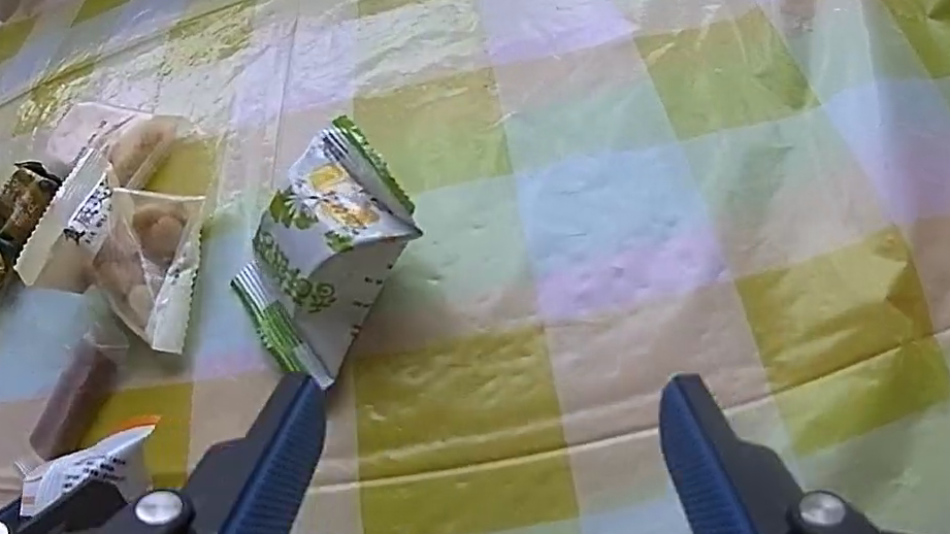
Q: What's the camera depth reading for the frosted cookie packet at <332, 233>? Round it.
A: In camera coordinates, the frosted cookie packet at <332, 233> has a depth of 17 cm.
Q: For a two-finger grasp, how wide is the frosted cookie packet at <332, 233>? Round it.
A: A gripper closing on the frosted cookie packet at <332, 233> needs an opening of about 4 cm.
